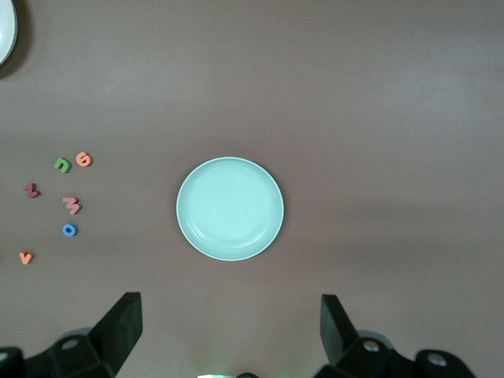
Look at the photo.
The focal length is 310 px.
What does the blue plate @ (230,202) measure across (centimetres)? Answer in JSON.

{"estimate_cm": 19.8}

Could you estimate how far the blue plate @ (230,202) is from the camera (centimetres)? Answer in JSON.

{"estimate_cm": 58.1}

